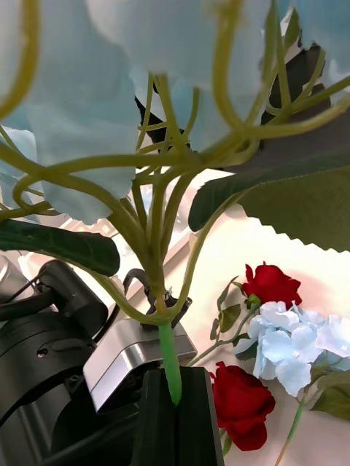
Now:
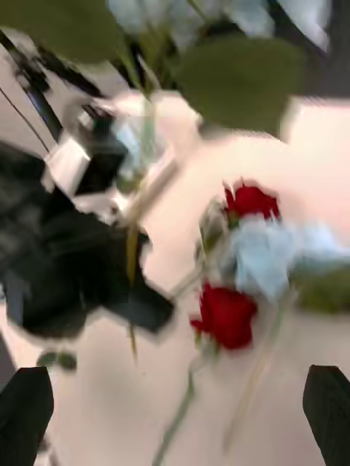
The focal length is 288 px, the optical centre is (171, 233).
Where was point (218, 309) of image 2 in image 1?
[232, 395]
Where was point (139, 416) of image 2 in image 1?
out of view
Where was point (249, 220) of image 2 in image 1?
[269, 301]
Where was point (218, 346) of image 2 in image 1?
[229, 437]
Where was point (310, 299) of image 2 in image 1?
[333, 396]
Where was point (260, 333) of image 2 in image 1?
[276, 429]
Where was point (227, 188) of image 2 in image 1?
[247, 263]
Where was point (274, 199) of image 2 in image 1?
[295, 280]
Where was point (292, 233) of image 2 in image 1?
[313, 323]
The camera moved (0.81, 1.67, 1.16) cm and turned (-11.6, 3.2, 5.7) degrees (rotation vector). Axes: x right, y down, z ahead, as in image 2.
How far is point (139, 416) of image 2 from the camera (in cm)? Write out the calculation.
Same point in image 1: out of view, so can't triangulate
Depth by eye ≈ 38.4 cm
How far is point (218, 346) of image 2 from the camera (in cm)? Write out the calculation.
Same point in image 1: (229, 437)
Lens distortion: small
Without the rotation = (229, 437) rotated by (11.6, -3.2, -5.7) degrees = (222, 353)
Disparity in y = 353 - 346 = 7 px, too small to triangulate
Depth by eye ≈ 37.7 cm
